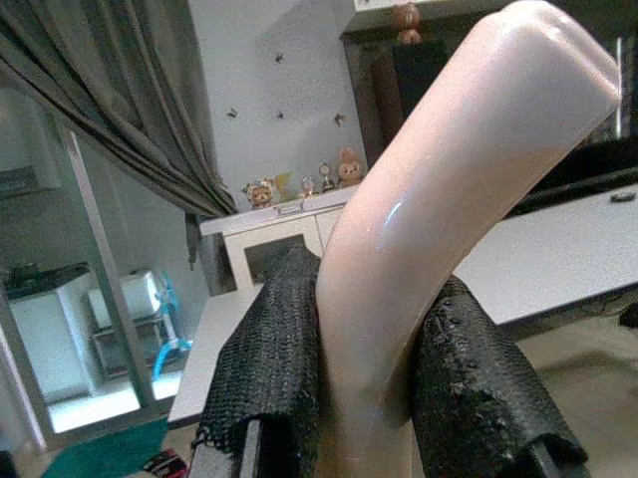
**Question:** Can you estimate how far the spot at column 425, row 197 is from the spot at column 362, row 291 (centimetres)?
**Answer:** 1.9

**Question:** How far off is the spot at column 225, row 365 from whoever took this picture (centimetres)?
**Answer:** 6.1

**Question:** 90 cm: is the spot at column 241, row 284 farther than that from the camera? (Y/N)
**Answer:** Y

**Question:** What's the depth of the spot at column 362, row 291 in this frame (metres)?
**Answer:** 0.068

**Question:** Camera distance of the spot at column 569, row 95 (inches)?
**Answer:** 2.4

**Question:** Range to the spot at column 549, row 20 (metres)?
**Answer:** 0.061

